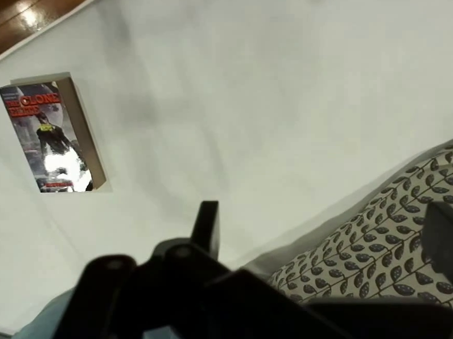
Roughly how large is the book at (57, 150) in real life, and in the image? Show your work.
Physical size ≈ 17.5 cm
Opposite edges: (33, 78), (72, 191)
Size in pixels = √((72 − 33)² + (191 − 78)²) = 120 px
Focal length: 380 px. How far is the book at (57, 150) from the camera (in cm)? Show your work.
Distance = focal length × physical size / size in pixels = 380 × 17.5 / 120 = 55.4 cm
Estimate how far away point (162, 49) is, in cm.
51.6
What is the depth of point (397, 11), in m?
0.45
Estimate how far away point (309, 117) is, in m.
0.52
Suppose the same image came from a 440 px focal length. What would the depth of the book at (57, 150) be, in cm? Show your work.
Distance = focal length × physical size / size in pixels = 440 × 17.5 / 120 = 64.2 cm
